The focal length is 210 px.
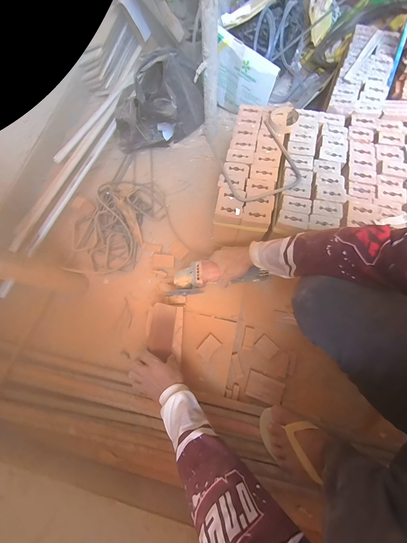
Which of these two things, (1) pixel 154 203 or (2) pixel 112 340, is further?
(1) pixel 154 203

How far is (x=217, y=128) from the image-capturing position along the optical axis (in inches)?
31.98

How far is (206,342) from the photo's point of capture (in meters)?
0.603

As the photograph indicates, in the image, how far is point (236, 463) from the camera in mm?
348

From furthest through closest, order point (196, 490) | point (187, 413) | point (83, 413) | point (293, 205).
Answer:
point (83, 413)
point (293, 205)
point (187, 413)
point (196, 490)

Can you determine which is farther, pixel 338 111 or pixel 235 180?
pixel 338 111

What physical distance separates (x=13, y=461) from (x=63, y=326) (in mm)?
307

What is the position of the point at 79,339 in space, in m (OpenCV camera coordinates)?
(-0.364, 0.198, 0.624)

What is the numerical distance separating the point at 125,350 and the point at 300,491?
532mm

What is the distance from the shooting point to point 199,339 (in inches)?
24.59

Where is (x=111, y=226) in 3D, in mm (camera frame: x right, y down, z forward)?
(-303, -148, 698)

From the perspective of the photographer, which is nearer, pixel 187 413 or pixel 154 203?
pixel 187 413

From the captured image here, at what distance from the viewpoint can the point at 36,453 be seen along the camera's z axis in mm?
510

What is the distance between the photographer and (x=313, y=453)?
45.5cm

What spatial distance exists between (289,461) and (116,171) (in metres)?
1.046

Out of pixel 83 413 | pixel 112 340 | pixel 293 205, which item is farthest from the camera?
pixel 112 340

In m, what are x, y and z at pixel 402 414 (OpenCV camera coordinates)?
(0.317, 0.228, 0.340)

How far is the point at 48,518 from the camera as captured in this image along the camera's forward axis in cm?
36.1

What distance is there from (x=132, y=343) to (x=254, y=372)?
36.0 centimetres

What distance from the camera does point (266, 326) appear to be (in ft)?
2.049

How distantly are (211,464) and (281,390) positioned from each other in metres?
0.303

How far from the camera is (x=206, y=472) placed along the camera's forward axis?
0.319 m

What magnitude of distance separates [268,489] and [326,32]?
1584mm
